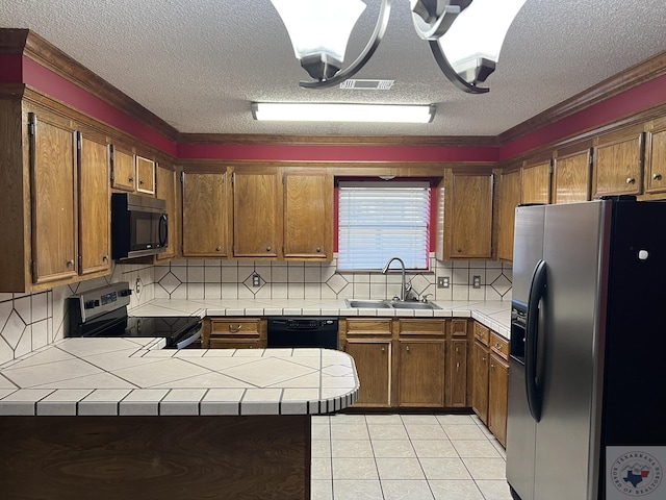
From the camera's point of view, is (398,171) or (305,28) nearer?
(305,28)

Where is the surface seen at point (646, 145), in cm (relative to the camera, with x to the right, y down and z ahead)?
(151, -50, 222)

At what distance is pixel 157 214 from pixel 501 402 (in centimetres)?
276

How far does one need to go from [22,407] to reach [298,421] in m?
1.03

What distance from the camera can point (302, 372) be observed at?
2051 mm

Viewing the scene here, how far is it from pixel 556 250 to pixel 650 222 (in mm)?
404

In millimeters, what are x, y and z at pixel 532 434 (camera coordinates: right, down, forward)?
(1003, 929, 2318)

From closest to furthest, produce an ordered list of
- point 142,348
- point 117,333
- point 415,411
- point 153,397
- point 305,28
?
1. point 305,28
2. point 153,397
3. point 142,348
4. point 117,333
5. point 415,411

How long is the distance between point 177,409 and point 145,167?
211cm

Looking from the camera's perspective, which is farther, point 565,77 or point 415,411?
point 415,411

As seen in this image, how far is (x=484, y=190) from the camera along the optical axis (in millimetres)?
4039

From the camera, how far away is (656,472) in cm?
183

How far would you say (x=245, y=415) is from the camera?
5.69 ft

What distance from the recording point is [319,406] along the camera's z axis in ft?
5.64

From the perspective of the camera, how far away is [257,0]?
1673mm

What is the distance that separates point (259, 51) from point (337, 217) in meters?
2.40

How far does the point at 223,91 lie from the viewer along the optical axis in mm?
2752

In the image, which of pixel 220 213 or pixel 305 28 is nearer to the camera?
pixel 305 28

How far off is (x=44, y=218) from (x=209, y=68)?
1077 mm

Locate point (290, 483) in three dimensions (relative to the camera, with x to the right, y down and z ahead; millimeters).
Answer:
(-171, 945, 1864)

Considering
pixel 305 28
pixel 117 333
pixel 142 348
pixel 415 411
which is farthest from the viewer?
pixel 415 411

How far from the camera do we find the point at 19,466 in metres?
1.82

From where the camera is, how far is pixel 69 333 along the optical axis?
279 cm
